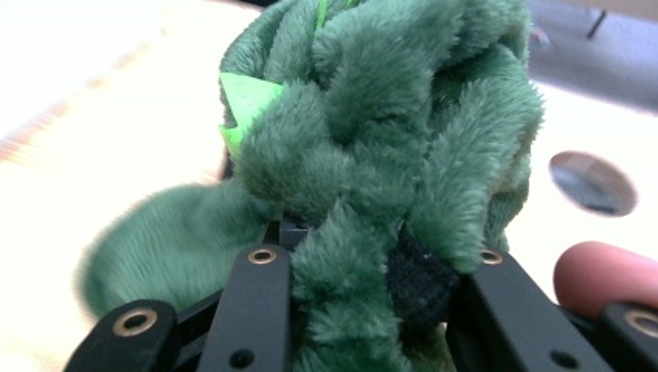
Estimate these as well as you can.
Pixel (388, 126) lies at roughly 3.0 inches from the camera.
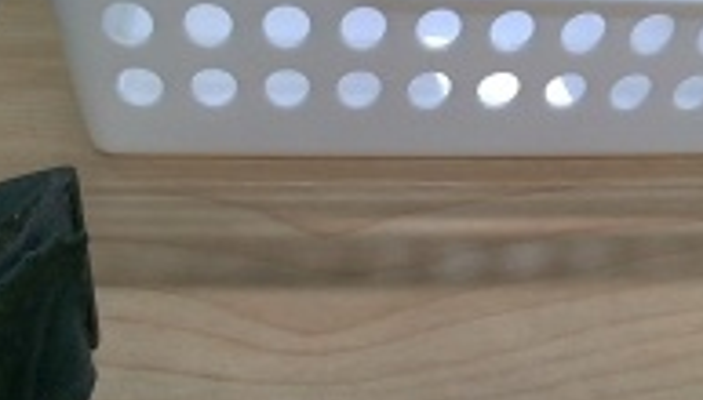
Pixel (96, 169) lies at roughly 7.0 inches from the camera.
